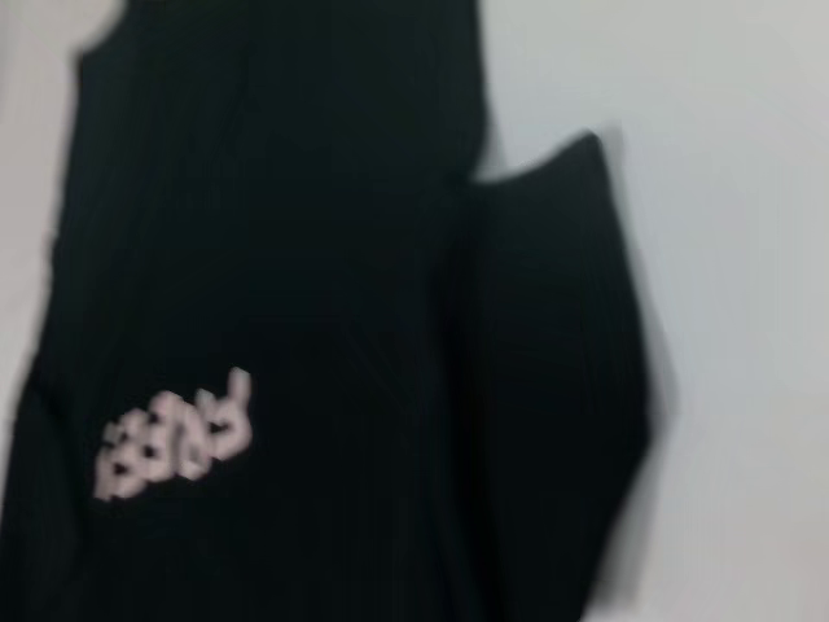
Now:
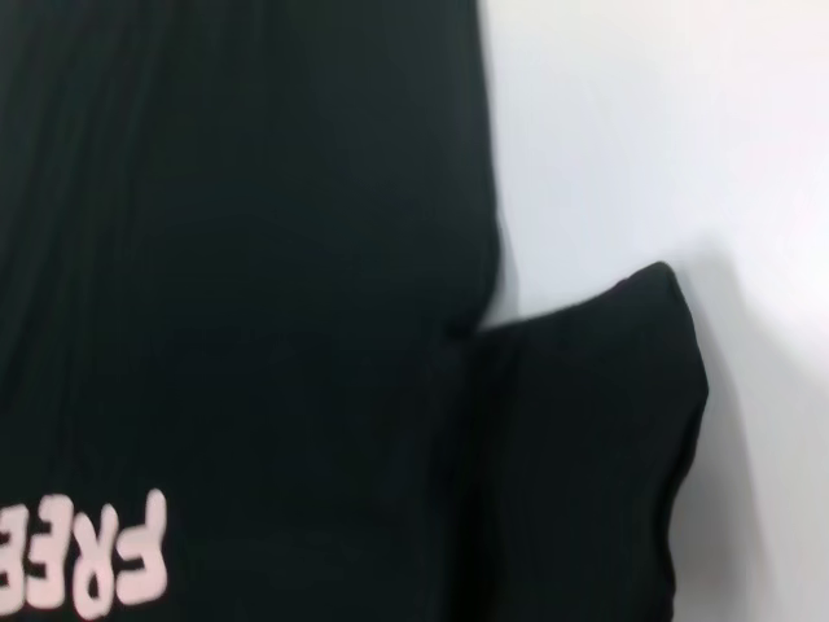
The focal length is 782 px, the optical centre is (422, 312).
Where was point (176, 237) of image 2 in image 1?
[243, 170]
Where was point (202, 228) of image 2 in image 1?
[262, 158]
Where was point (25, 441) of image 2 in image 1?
[138, 358]
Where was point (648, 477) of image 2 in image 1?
[593, 253]
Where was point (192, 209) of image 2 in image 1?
[254, 145]
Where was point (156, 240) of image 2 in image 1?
[228, 177]
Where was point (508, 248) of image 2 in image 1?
[490, 111]
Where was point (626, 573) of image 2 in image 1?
[579, 329]
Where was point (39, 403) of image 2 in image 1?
[148, 326]
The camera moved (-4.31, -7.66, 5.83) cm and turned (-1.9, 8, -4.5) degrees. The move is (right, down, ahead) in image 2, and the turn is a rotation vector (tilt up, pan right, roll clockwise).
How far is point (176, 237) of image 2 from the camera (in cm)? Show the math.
In image 1: (243, 170)
Lens distortion: small
With the camera's turn undone = (243, 170) rotated by (1.9, -8, 4.5) degrees = (135, 118)
Disparity in y = 118 − 237 = -119 px
Pixels from centre = 118 − 312 = -194 px
Depth = (focal length × move down − pixels from centre × move ahead) / disparity = (782 × (-7.66) − (-194) × 5.83) / (-119) = (-5990.12 − (-1131.02)) / (-119) = -4859.1 / (-119) = 40.8 cm
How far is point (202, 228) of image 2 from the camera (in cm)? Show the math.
In image 1: (262, 158)
Lens distortion: small
With the camera's turn undone = (262, 158) rotated by (1.9, -8, 4.5) degrees = (157, 107)
Disparity in y = 107 − 228 = -121 px
Pixels from centre = 107 − 312 = -205 px
Depth = (focal length × move down − pixels from centre × move ahead) / disparity = (782 × (-7.66) − (-205) × 5.83) / (-121) = (-5990.12 − (-1195.15)) / (-121) = -4794.97 / (-121) = 39.6 cm
